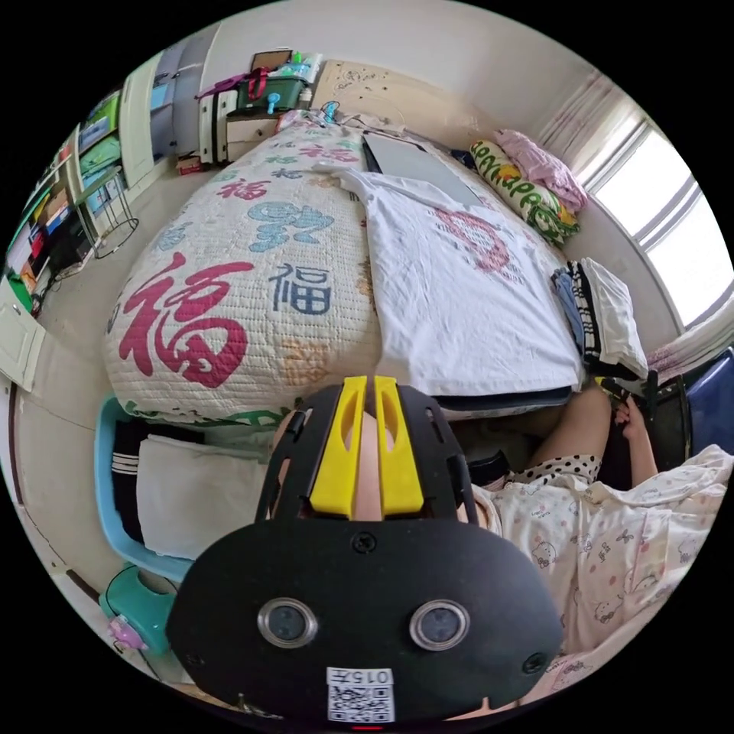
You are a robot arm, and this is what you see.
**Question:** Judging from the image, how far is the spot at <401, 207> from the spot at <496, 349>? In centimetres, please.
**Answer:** about 47.5 cm

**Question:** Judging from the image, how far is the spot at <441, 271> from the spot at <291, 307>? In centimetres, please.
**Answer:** about 33.9 cm

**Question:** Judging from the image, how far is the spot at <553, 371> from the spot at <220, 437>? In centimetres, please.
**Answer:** about 96.5 cm

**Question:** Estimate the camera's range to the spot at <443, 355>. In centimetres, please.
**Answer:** about 36.8 cm

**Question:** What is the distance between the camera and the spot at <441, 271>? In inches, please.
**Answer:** about 17.4 in

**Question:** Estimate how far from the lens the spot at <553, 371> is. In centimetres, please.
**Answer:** about 47.8 cm

